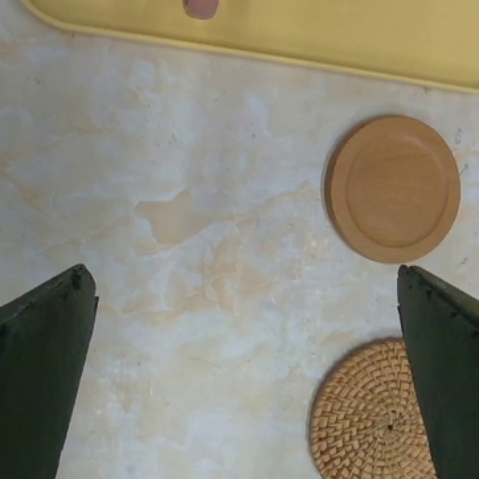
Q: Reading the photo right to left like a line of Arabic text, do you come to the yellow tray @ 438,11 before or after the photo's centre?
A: before
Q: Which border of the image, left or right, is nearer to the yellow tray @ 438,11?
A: right
